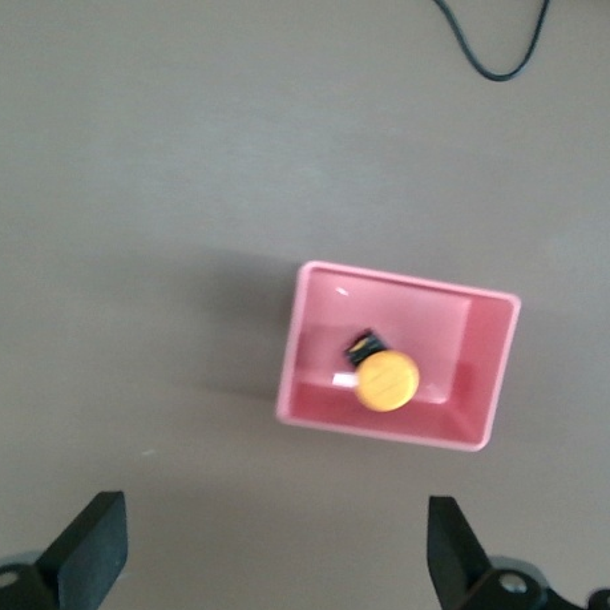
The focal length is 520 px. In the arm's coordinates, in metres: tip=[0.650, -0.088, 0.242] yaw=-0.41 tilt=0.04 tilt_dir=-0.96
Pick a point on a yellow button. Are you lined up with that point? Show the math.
Yellow button: at (387, 375)
Where the gripper would land: (287, 374)
Offset right in the picture ≈ 0.064 m
Offset up in the picture ≈ 0.002 m
Picture right, in the arm's axes = (cos(yaw), sin(yaw)) = (cos(-0.41), sin(-0.41)) = (0.917, -0.399)
Picture up, in the arm's axes = (-sin(yaw), cos(yaw)) = (0.399, 0.917)
Move = offset right * picture right + offset up * picture up = 0.064 * (0.917, -0.399) + 0.002 * (0.399, 0.917) = (0.059, -0.024) m
New position = tip + move = (0.650, -0.088) + (0.059, -0.024) = (0.709, -0.112) m
Length of the move = sqrt(0.059^2 + (-0.024)^2) = 0.064 m
Lined up (within 0.02 m)? 0.064 >= 0.02, so no
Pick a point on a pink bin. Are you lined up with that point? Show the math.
Pink bin: at (455, 328)
Where the gripper would land: (287, 374)
Offset right in the picture ≈ 0.133 m
Offset up in the picture ≈ 0.018 m
Picture right, in the arm's axes = (cos(yaw), sin(yaw)) = (cos(-0.41), sin(-0.41)) = (0.917, -0.399)
Picture up, in the arm's axes = (-sin(yaw), cos(yaw)) = (0.399, 0.917)
Move = offset right * picture right + offset up * picture up = 0.133 * (0.917, -0.399) + 0.018 * (0.399, 0.917) = (0.129, -0.037) m
New position = tip + move = (0.650, -0.088) + (0.129, -0.037) = (0.779, -0.125) m
Length of the move = sqrt(0.129^2 + (-0.037)^2) = 0.134 m
Lined up (within 0.02 m)? 0.134 >= 0.02, so no
